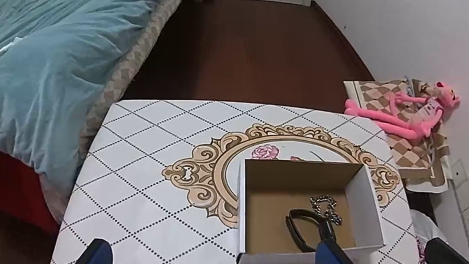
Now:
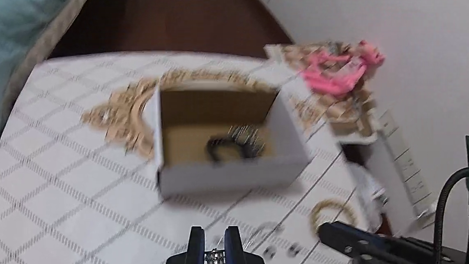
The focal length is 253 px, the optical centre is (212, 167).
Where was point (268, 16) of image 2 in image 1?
[345, 44]
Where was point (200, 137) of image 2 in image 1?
[281, 207]
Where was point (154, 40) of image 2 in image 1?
[232, 66]
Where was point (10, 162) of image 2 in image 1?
[89, 209]
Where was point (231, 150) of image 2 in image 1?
[310, 225]
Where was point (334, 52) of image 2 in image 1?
[412, 90]
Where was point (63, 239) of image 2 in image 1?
out of view
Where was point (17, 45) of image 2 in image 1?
[92, 84]
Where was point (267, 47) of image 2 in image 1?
[345, 83]
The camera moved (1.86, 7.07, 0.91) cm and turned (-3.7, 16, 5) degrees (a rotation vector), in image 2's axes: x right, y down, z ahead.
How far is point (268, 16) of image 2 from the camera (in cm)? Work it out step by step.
In image 1: (345, 44)
Lens distortion: too large to triangulate
Estimated depth ≈ 156.4 cm
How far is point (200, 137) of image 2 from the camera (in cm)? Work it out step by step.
In image 1: (281, 207)
Lens distortion: small
Without the rotation = (281, 207) rotated by (3.7, -16, -5) degrees = (211, 186)
Shift in y = 186 - 137 = 49 px
Pixels from centre = 186 - 167 = 19 px
Depth = (focal length × move down - pixels from centre × move ahead) / shift = (253 × 7.07 - 19 × 0.91) / 49 = (1788.71 - 17.29) / 49 = 1771.42 / 49 = 36.2 cm
